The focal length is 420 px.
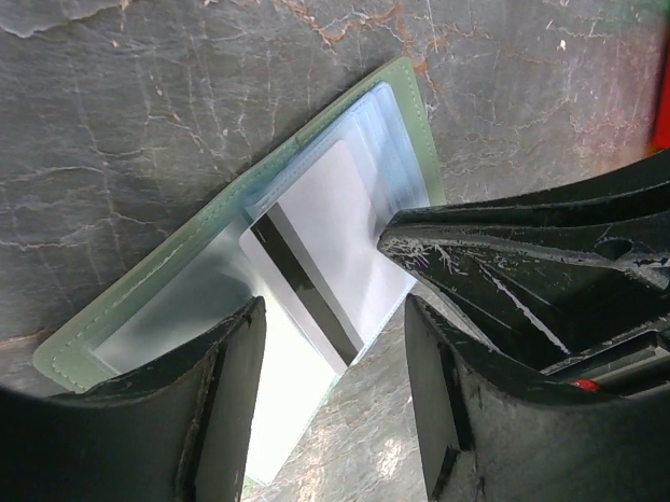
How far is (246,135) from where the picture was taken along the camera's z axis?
138 mm

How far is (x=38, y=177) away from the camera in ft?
0.345

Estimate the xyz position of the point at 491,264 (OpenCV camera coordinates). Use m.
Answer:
(0.057, 0.005, 0.152)

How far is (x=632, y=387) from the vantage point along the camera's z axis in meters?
0.142

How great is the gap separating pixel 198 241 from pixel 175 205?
0.048 feet

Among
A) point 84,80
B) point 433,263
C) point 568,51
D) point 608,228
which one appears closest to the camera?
point 84,80

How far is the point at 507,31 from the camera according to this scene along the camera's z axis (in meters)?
0.214

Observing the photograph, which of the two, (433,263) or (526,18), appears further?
(526,18)

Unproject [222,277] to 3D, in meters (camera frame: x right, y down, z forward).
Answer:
(-0.039, 0.009, 0.147)

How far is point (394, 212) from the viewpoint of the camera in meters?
0.180

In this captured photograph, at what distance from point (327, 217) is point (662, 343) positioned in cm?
11.4

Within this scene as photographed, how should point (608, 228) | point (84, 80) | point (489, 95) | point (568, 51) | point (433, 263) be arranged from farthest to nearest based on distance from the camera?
1. point (568, 51)
2. point (489, 95)
3. point (433, 263)
4. point (608, 228)
5. point (84, 80)

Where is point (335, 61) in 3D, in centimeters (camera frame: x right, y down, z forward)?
(0.0, -6.8, 15.3)

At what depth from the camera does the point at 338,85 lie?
6.15 inches

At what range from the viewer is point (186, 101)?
0.123m

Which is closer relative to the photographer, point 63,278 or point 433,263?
point 63,278

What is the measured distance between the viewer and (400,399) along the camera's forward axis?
0.244m

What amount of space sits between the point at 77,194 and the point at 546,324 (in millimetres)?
154

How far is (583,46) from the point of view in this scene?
0.889ft

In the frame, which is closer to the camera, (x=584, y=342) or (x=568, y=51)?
(x=584, y=342)

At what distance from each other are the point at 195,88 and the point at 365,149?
6.4cm

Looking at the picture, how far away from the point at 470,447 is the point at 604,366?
0.302 feet

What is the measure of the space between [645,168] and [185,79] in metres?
0.150
